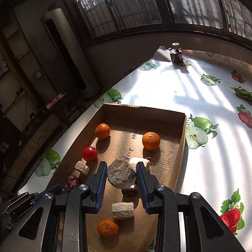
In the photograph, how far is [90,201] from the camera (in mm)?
62

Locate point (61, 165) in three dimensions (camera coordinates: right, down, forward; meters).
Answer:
(-0.133, 0.080, 0.209)

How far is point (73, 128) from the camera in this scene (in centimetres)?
29.2

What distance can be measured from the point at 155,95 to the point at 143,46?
114.8cm

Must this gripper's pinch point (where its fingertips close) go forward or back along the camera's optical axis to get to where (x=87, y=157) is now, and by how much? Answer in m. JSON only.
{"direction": "forward", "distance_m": 0.091}

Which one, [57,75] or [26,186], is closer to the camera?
[26,186]

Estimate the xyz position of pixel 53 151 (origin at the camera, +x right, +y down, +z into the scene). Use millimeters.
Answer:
(-189, 65, 261)

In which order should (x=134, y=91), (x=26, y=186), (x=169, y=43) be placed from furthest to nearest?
(x=169, y=43), (x=134, y=91), (x=26, y=186)

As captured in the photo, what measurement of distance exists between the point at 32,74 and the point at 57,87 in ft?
1.625

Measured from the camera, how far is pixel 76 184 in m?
0.187

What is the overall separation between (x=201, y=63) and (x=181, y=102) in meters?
0.333

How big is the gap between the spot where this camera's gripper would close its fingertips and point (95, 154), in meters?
0.112

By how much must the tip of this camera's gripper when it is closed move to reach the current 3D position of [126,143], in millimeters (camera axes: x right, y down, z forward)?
(6, -9, 114)

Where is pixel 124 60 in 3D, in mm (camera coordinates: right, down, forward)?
(-8, -882, 1419)

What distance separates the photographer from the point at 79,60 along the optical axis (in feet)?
4.911

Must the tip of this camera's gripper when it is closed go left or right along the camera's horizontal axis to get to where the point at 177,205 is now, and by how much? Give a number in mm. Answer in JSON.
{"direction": "right", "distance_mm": 39}

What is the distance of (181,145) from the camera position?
0.596 feet

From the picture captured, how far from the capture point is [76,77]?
162.7cm

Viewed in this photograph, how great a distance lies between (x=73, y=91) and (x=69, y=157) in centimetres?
131.2

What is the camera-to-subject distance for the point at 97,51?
4.950ft

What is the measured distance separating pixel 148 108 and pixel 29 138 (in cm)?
165.4

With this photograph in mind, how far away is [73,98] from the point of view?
165.6 centimetres

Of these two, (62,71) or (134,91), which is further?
(62,71)

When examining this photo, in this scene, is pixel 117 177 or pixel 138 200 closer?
pixel 117 177

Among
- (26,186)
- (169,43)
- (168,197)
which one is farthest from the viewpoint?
(169,43)

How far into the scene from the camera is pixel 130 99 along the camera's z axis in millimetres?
348

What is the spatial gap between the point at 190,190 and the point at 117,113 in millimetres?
232
